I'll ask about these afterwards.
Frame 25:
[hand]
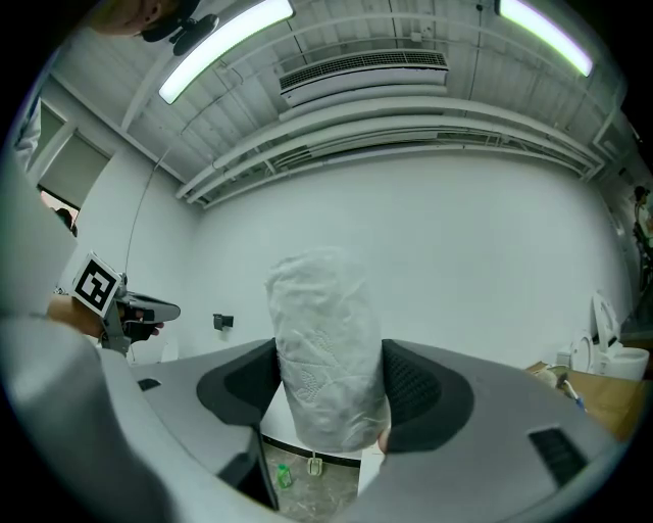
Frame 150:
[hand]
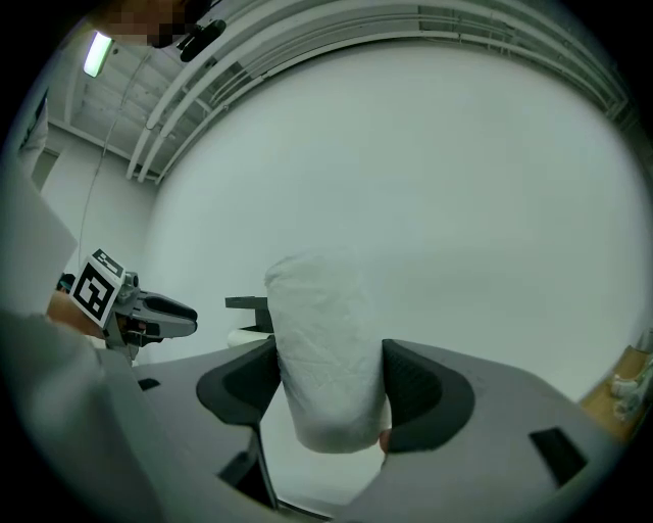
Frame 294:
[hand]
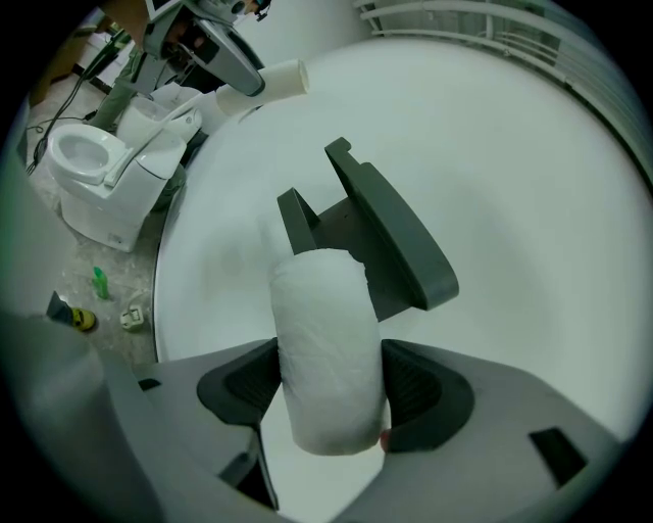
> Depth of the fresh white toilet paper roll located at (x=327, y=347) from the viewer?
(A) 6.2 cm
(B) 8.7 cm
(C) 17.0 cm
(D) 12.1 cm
A
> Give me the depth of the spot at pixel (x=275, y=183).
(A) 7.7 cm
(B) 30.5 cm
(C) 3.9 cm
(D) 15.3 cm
B
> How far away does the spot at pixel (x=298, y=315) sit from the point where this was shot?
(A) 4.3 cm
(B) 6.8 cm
B
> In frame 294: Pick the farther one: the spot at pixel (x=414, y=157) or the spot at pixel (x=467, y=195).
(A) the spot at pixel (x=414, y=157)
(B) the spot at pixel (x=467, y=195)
A
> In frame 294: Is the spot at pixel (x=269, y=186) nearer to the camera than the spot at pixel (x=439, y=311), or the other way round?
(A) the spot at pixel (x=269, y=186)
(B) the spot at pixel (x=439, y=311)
B
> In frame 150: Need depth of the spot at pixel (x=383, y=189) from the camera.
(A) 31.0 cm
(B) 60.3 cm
A
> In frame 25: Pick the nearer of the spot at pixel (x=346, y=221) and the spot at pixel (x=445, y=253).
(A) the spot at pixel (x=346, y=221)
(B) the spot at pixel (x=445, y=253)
B
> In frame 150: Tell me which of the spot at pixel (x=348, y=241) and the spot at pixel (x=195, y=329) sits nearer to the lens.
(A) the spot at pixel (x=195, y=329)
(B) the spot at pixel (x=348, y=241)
A
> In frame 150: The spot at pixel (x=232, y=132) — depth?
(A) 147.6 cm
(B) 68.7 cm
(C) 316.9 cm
B
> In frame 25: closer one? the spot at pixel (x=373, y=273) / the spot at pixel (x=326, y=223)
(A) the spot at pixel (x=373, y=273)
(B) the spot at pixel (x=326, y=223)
A
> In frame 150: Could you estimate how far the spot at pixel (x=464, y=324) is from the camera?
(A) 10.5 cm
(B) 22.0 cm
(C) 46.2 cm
B
